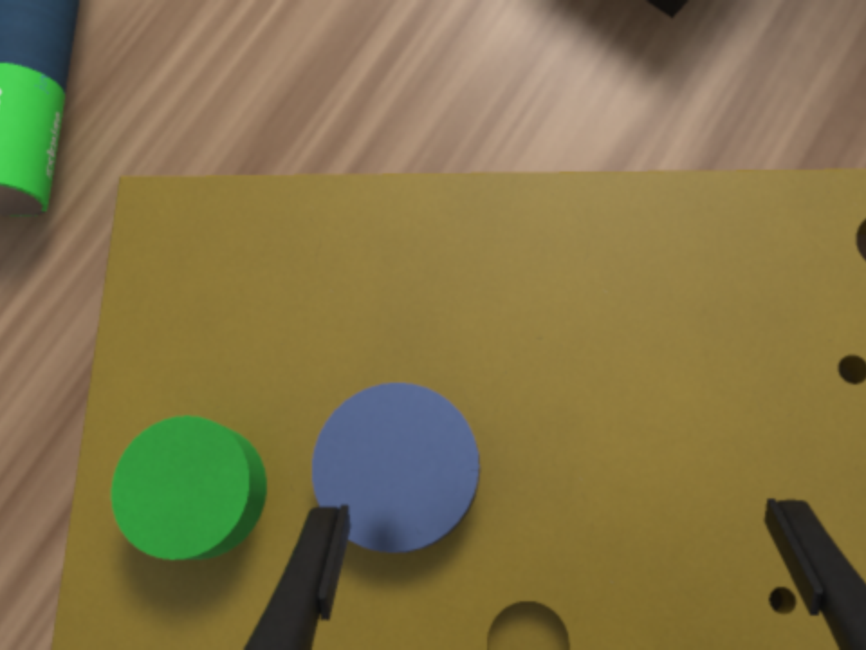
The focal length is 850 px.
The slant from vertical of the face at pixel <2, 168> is 56 degrees.
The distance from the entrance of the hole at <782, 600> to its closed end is 1.0 centimeters.
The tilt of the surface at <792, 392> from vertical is 90 degrees.
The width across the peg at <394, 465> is 3.3 centimeters.
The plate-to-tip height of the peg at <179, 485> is 1.2 centimeters.
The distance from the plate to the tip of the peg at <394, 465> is 0.7 centimeters.
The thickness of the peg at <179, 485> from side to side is 2.8 centimeters.
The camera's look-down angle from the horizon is 73 degrees.
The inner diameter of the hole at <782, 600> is 0.5 centimeters.
